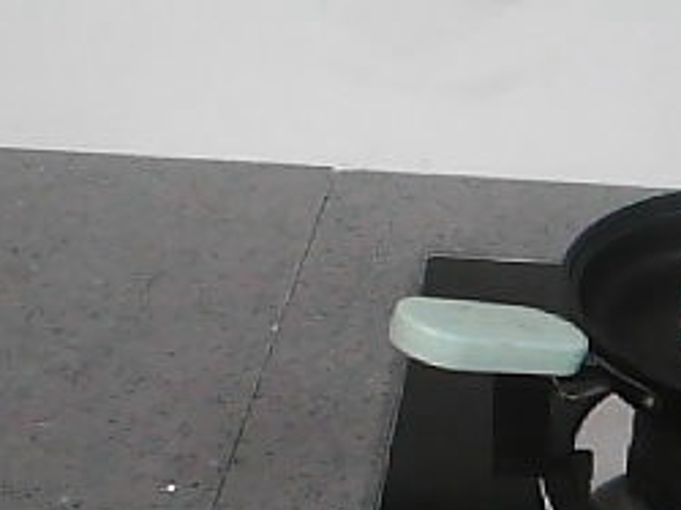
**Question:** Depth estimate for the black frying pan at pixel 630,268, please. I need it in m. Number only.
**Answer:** 0.498

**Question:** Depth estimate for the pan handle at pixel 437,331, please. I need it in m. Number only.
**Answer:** 0.376

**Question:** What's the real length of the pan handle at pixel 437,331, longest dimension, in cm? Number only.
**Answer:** 6.1

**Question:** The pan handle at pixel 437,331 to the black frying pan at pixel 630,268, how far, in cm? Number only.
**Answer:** 14.1

